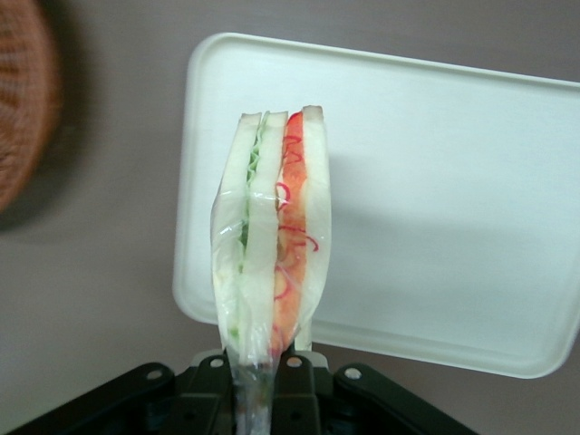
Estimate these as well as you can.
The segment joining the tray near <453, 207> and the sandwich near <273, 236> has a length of 24cm.
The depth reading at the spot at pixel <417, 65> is 29cm.
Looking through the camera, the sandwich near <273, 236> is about 13cm away.
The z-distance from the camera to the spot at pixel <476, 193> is 31cm.
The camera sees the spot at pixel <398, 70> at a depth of 29cm.
